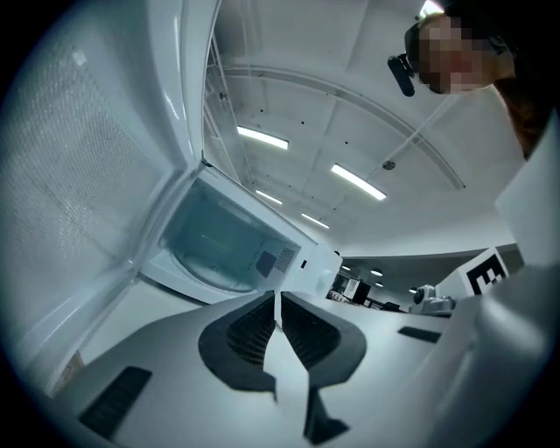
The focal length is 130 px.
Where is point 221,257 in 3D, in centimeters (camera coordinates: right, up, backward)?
(-21.4, -12.5, -44.5)

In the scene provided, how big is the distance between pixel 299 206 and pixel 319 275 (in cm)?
521.2

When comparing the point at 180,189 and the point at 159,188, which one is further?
the point at 180,189

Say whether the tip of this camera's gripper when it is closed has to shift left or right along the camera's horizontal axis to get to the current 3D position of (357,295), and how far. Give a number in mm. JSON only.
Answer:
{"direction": "right", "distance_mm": 1292}

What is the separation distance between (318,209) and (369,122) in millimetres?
3695

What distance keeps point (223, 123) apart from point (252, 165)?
2055 mm

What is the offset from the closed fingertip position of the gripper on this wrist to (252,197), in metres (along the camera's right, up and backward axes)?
(-0.063, 0.103, -0.139)

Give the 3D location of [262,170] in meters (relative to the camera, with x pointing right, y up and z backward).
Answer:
(-0.716, 1.989, -4.724)

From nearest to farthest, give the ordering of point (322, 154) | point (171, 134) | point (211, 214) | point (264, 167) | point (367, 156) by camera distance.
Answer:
point (171, 134) → point (211, 214) → point (367, 156) → point (322, 154) → point (264, 167)

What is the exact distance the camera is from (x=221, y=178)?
8.60 inches

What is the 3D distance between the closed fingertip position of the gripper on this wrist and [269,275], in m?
0.267

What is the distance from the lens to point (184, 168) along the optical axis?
15.2 cm

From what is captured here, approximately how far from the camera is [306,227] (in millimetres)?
5357

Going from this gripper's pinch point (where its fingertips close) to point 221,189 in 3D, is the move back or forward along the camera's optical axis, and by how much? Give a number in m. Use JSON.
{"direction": "forward", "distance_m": 0.111}

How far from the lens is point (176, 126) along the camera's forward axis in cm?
8.5

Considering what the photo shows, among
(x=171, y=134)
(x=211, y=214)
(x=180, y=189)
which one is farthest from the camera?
(x=211, y=214)

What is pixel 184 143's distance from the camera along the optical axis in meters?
0.114

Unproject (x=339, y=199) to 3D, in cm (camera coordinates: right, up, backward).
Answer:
(186.5, 77.8, -402.3)

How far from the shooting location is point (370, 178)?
2.645 meters

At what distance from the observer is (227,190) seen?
0.226 meters

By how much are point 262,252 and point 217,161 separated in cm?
428.2

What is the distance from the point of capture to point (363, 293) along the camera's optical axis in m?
1.909

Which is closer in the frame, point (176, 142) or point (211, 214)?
point (176, 142)

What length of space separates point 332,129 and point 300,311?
305.2cm

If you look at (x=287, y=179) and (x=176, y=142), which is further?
(x=287, y=179)

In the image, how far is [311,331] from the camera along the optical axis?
2.64 inches

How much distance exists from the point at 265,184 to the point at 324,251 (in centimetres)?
534.6
